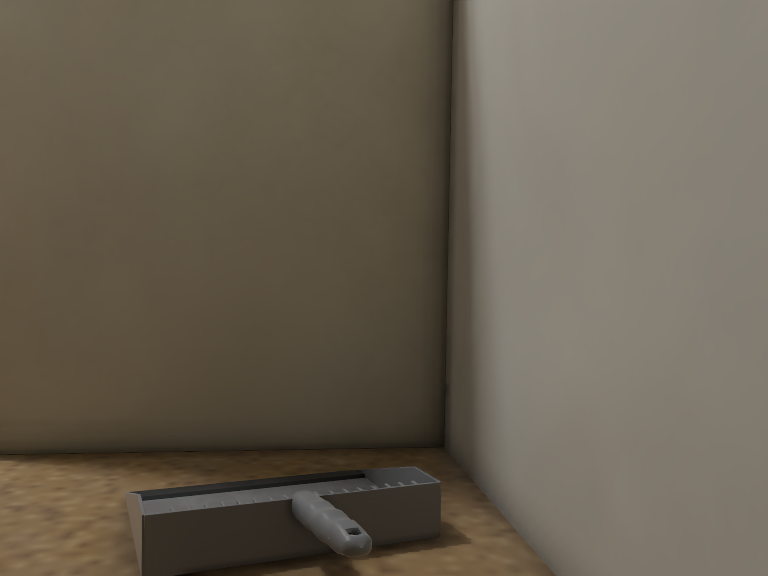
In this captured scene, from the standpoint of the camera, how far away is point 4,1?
84.2cm

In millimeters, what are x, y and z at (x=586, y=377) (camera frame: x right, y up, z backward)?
(139, -62, -499)

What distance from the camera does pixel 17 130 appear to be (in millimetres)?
849

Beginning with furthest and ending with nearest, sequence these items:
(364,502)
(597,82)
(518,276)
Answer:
(518,276) > (364,502) > (597,82)

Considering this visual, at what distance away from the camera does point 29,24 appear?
0.85 m

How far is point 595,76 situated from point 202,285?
55.4cm

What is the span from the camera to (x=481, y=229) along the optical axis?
770 millimetres

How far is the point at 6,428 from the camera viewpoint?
85.8 centimetres

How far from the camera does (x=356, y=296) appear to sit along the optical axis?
0.91 metres

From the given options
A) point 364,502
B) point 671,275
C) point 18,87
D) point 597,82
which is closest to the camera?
point 671,275

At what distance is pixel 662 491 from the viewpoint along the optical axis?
397mm

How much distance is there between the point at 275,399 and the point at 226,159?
0.30m

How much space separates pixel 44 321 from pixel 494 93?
580mm

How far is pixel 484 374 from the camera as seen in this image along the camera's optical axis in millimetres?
751

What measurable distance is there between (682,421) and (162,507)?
0.49 meters

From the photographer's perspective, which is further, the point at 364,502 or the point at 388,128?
the point at 388,128

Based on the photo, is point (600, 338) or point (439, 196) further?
point (439, 196)

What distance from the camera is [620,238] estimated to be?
1.480 ft

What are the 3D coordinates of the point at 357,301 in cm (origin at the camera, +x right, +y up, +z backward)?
(-3.3, -1.7, -91.0)

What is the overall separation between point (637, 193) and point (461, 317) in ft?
1.43

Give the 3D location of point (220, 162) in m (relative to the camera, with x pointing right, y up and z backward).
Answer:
(-0.199, 0.153, -0.882)

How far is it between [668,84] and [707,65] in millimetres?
37

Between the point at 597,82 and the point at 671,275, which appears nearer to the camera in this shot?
the point at 671,275
